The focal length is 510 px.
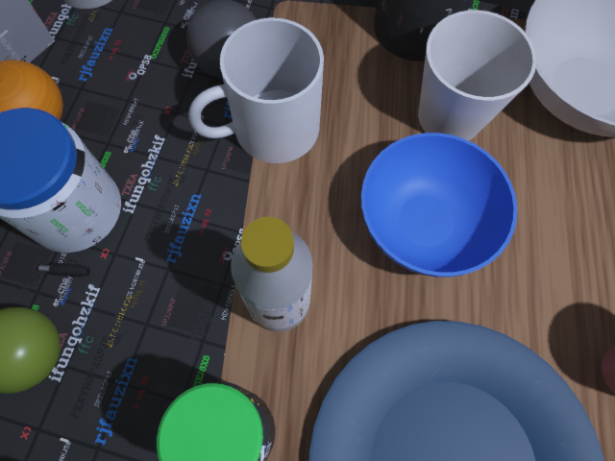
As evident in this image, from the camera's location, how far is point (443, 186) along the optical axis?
0.471 meters

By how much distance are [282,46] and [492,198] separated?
0.224 meters

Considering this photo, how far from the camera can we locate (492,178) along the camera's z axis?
442mm

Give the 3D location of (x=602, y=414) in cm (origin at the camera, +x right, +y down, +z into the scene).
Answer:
(23.6, 14.7, 41.1)

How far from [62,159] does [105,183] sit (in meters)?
0.063

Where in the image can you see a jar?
(53, 182)

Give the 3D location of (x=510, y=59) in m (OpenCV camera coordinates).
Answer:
(0.176, -0.148, 0.444)

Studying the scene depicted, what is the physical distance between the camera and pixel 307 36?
0.419m

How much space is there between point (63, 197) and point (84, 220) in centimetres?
4.0

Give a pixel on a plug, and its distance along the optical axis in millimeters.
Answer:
[65,269], 436 millimeters

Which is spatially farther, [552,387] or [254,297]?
[552,387]

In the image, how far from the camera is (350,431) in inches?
15.54

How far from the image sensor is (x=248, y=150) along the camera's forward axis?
0.480 metres

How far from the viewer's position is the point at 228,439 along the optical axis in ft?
0.955

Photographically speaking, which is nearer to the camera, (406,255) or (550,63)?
(406,255)

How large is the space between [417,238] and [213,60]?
244mm

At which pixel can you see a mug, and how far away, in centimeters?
[268,74], 48.3 centimeters

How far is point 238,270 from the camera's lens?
1.057ft

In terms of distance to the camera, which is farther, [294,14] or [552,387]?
[294,14]

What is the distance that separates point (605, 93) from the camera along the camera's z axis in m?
0.511

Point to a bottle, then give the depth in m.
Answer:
[273,274], 0.305 m
